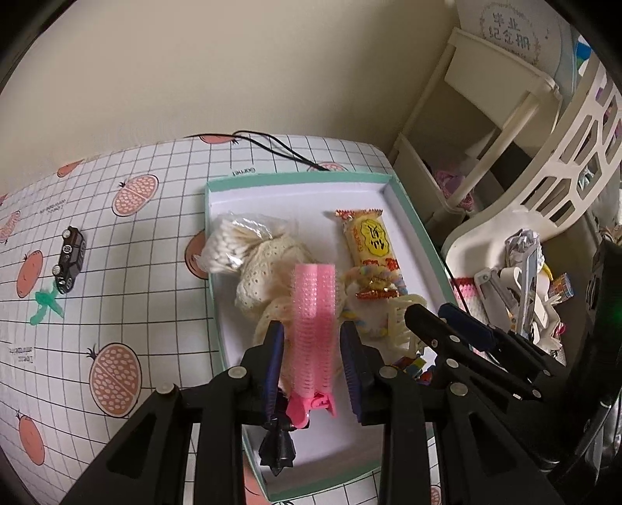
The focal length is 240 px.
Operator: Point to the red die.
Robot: can't see any red die
